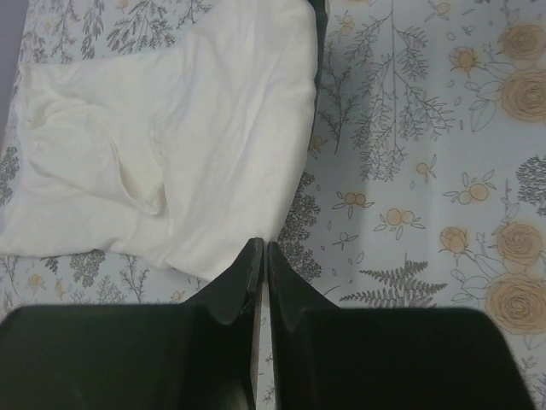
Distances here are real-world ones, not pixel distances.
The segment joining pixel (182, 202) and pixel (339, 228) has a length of 13.8 cm.
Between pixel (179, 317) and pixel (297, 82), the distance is 15.8 cm.
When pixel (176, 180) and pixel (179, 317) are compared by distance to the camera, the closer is pixel (179, 317).
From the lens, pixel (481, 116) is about 24.6 cm away.
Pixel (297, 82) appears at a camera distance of 17.0 cm.
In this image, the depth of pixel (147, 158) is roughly 35.6 cm.
